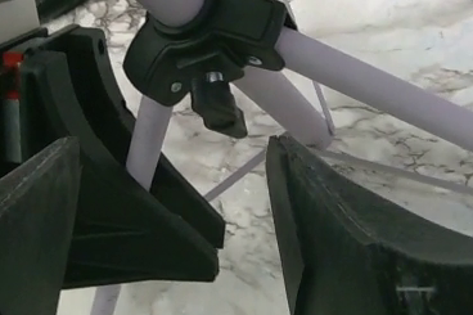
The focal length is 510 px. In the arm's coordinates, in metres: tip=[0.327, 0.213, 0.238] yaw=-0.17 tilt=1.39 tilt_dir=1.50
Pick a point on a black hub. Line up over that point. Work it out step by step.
Black hub: pixel (205, 35)
Where the gripper would land: (354, 257)
Offset right in the picture: about 0.009 m (measured parallel to the ground, though from here the point appears left of the landing spot)
Offset up in the picture: about 0.039 m
Picture right, in the arm's axes = (cos(yaw), sin(yaw)) = (cos(-0.17), sin(-0.17)) = (0.986, -0.169)
Picture up, in the arm's axes = (-sin(yaw), cos(yaw)) = (0.169, 0.986)
Move = offset right * picture right + offset up * picture up = 0.009 * (0.986, -0.169) + 0.039 * (0.169, 0.986) = (0.015, 0.037) m
Target = tip + move = (0.327, 0.213) + (0.015, 0.037) = (0.342, 0.250) m
Distance to move = sqrt(0.015^2 + 0.037^2) = 0.040 m
Lined up to begin with (within 0.02 m)? 0.040 >= 0.02, so no
